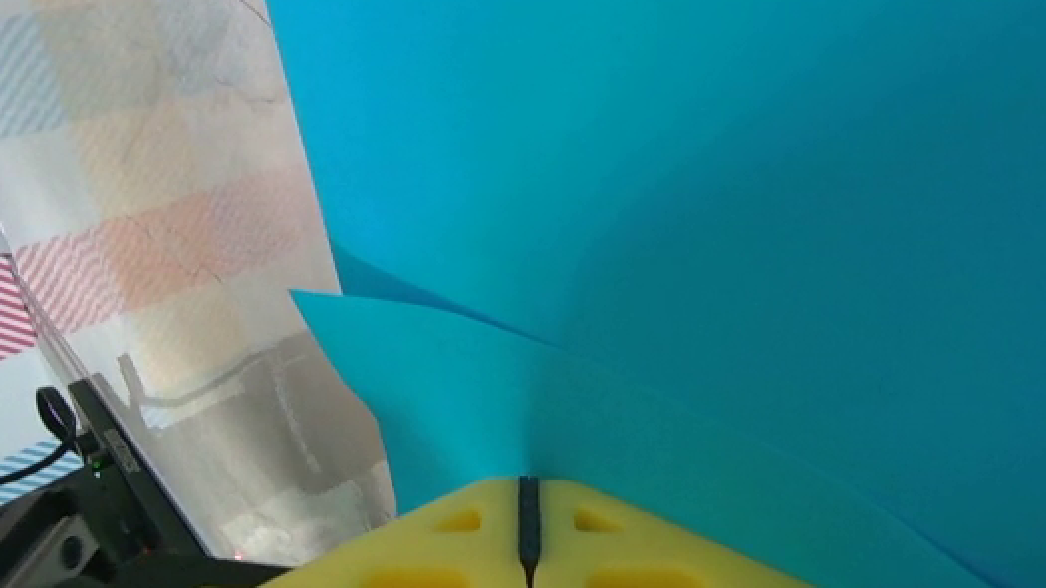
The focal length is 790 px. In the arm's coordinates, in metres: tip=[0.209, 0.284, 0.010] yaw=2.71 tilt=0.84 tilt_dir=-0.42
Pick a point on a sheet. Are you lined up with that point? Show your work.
Sheet: pixel (789, 106)
Going straight down, the gripper lands at: (548, 512)
Offset right in the picture ≈ 0.024 m
Offset up in the picture ≈ 0.057 m
Picture right, in the arm's axes = (cos(yaw), sin(yaw)) = (cos(2.71), sin(2.71)) = (-0.908, 0.418)
Picture up, in the arm's axes = (-sin(yaw), cos(yaw)) = (-0.418, -0.908)
Move = offset right × picture right + offset up × picture up = 0.024 × (-0.908, 0.418) + 0.057 × (-0.418, -0.908) = (-0.046, -0.042) m
Goal = tip + move = (0.209, 0.284) + (-0.046, -0.042) = (0.163, 0.242) m
Distance to move = √((-0.046)² + (-0.042)²) = 0.062 m
Lined up (within 0.02 m)? 0.062 ≥ 0.02, so no
